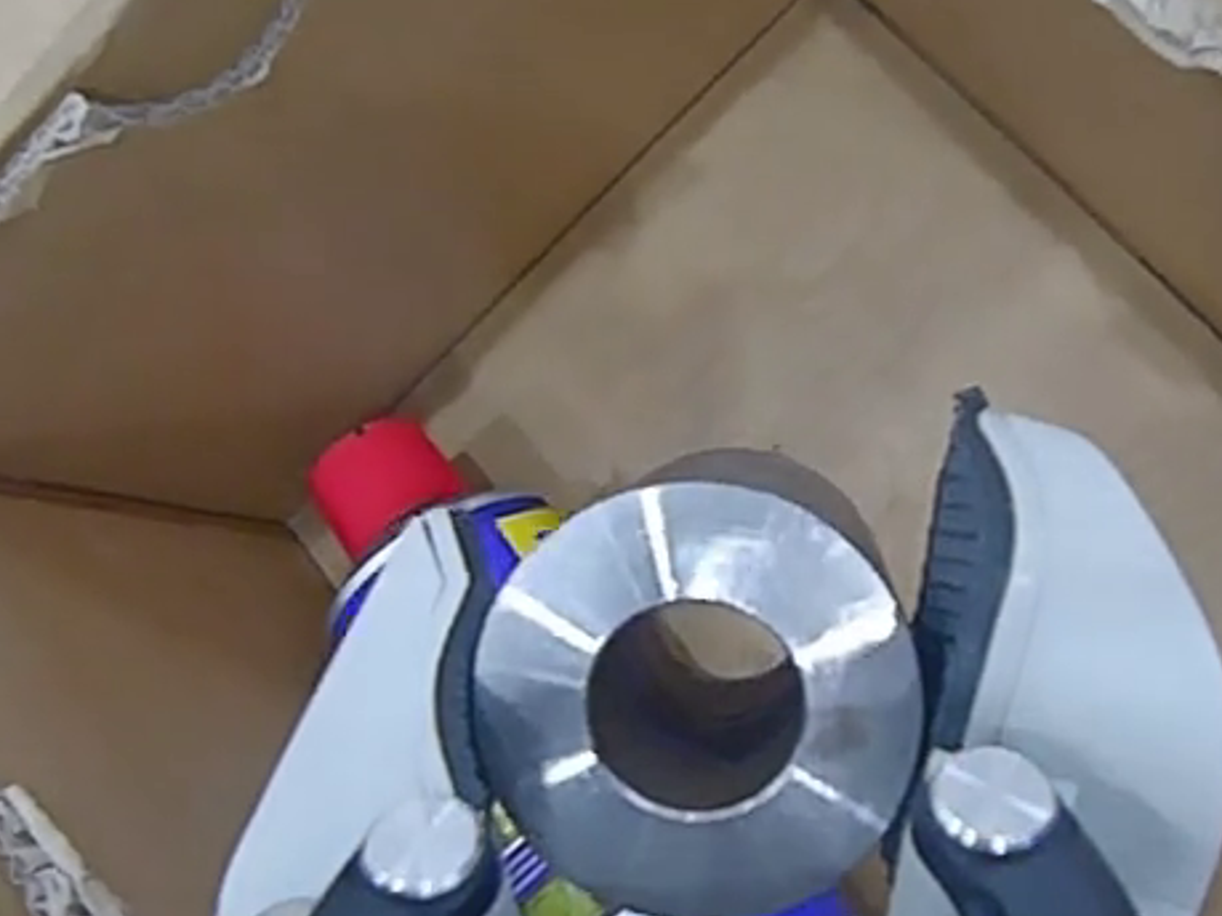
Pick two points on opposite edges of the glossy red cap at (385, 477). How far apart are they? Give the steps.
Actual span ≈ 3.3 cm
Edge pixels: (322, 516), (438, 446)
Span in pixels = sqrt((438 - 322)^2 + (516 - 446)^2) = 135 px
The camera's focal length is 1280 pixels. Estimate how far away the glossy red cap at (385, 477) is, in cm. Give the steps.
Depth = focal length * actual span / span in pixels = 1280 * 3.3 / 135 = 31.3 cm
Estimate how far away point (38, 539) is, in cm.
26.7
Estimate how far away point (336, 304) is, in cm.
30.6
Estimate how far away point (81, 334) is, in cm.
25.5
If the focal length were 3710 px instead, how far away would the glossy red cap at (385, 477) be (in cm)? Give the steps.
Depth = focal length * actual span / span in pixels = 3710 * 3.3 / 135 = 90.7 cm
